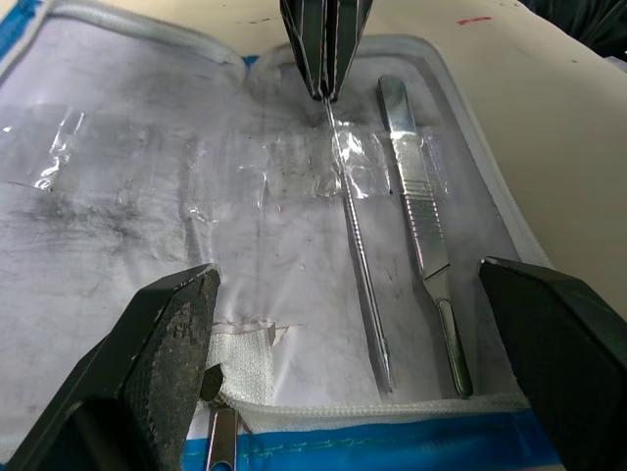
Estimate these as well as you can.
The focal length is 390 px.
[INFO] distance between the point at (32, 78) and the point at (385, 127) (millimetres): 129
[INFO] distance camera to the point at (32, 78) (millimetres): 140
[INFO] the point at (225, 184) camera distance (millimetres): 120
[INFO] depth to the point at (385, 127) (millimetres): 136
[INFO] farther object (the point at (97, 197) | the point at (322, 387)): point at (97, 197)
[INFO] more distant of the point at (314, 156) / the point at (403, 283): point at (314, 156)
[INFO] the point at (97, 197)–the point at (403, 283) distance (millimetres): 91
